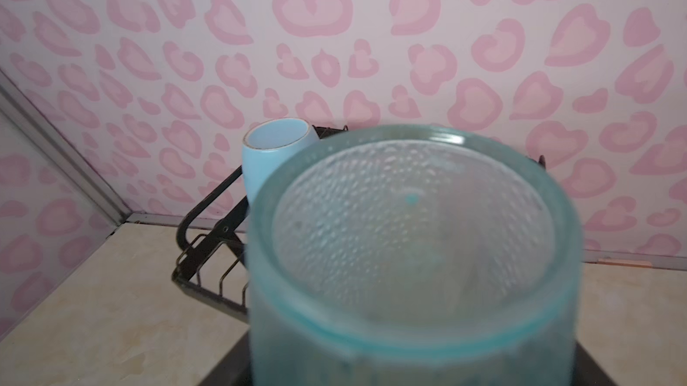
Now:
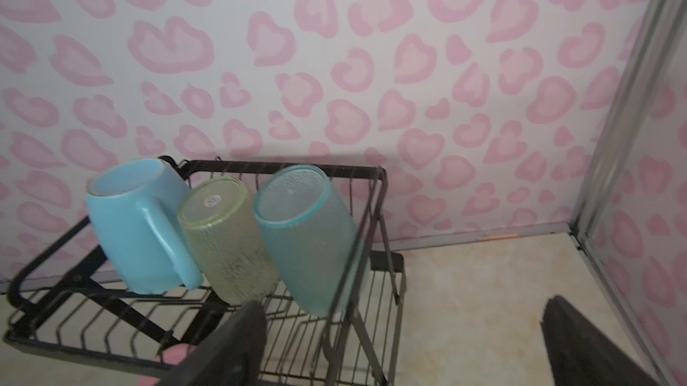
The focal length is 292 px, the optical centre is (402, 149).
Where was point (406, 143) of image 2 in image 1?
[539, 137]
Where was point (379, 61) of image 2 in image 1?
[533, 36]
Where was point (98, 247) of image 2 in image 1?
[245, 199]
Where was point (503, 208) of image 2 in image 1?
[638, 230]
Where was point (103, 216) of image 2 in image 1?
[254, 169]
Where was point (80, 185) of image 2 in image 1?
[210, 139]
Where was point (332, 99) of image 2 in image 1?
[465, 78]
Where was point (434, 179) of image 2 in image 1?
[560, 182]
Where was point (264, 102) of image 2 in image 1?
[391, 74]
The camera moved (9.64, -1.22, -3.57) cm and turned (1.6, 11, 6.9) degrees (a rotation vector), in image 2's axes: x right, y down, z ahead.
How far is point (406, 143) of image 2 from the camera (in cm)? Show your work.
Match in image 1: (539, 137)
Lens distortion: small
With the camera's turn undone = (539, 137) rotated by (-1.6, -11, -6.9) degrees = (474, 134)
Disparity in x = 474 - 406 = 68 px
Pixels from centre = 474 - 402 = 72 px
Depth = (focal length × move right - pixels from centre × move ahead) / disparity = (292 × 9.64 - 72 × (-3.57)) / 68 = (2814.88 - (-257.04)) / 68 = 3071.92 / 68 = 45.2 cm
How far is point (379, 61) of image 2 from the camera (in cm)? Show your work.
Match in image 1: (533, 36)
Lens distortion: small
With the camera's turn undone = (533, 36) rotated by (-1.6, -11, -6.9) degrees = (457, 41)
Disparity in x = 457 - 379 = 78 px
Pixels from centre = 457 - 402 = 55 px
Depth = (focal length × move right - pixels from centre × move ahead) / disparity = (292 × 9.64 - 55 × (-3.57)) / 78 = (2814.88 - (-196.35)) / 78 = 3011.23 / 78 = 38.6 cm
